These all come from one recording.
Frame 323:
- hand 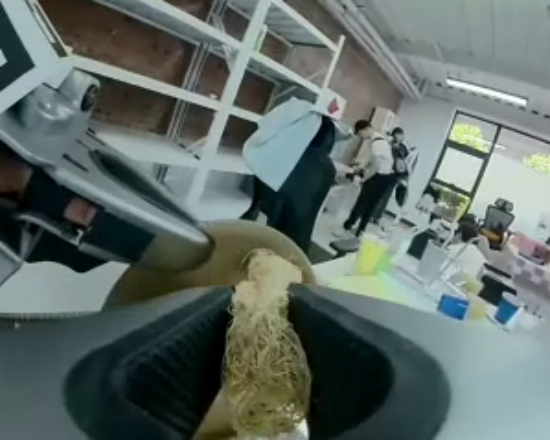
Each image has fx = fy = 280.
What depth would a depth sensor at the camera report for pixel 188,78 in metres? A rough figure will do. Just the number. 2.0
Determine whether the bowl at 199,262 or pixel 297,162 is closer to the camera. bowl at 199,262
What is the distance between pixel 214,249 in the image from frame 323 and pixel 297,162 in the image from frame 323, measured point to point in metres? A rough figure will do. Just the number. 0.9
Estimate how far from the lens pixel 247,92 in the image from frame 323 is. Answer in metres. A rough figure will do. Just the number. 2.5
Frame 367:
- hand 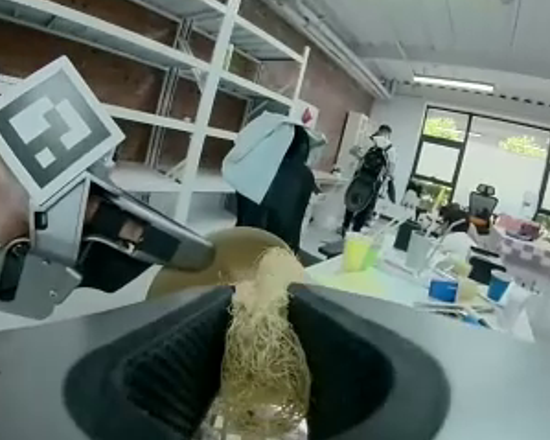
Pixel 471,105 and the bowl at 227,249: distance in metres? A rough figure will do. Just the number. 5.6
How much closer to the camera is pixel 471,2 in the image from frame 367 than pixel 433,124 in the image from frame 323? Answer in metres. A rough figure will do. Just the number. 2.8
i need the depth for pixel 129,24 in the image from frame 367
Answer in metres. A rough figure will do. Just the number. 1.6
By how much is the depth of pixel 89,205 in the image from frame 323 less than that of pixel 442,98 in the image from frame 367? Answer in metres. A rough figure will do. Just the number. 4.3
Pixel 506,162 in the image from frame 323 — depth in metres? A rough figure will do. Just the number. 4.0
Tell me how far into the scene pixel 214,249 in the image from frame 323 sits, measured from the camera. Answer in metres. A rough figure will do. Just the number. 0.2
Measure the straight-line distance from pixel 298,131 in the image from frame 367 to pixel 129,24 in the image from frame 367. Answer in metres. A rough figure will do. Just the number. 1.7
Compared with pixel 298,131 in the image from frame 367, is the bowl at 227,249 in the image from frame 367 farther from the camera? no
